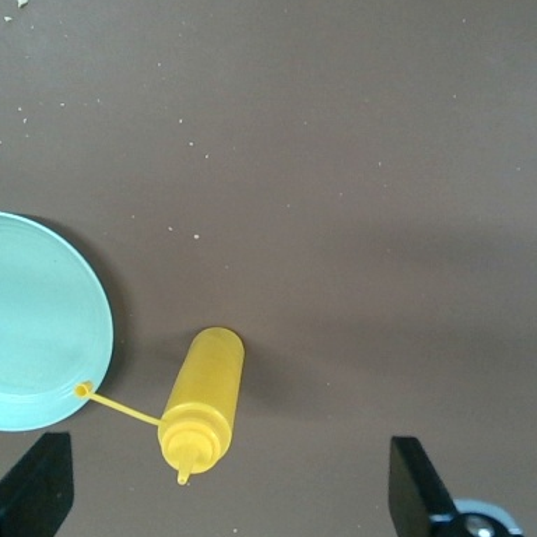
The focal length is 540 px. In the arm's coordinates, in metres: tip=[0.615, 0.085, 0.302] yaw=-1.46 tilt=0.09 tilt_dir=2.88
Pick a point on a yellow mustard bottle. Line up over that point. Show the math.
Yellow mustard bottle: at (195, 430)
Going straight down, the gripper lands at: (267, 250)
Gap right in the picture ≈ -0.043 m
Gap up in the picture ≈ -0.085 m
Picture right, in the arm's axes = (cos(yaw), sin(yaw)) = (cos(-1.46), sin(-1.46)) = (0.111, -0.994)
Picture up, in the arm's axes = (-sin(yaw), cos(yaw)) = (0.994, 0.111)
Move = gap right · picture right + gap up · picture up = -0.043 · (0.111, -0.994) + (-0.085) · (0.994, 0.111) = (-0.089, 0.033) m
Goal = tip + move = (0.615, 0.085) + (-0.089, 0.033) = (0.526, 0.118) m
Length of the move = √((-0.089)² + 0.033²) = 0.095 m
Lined up before moving (within 0.02 m)? 0.095 ≥ 0.02, so no
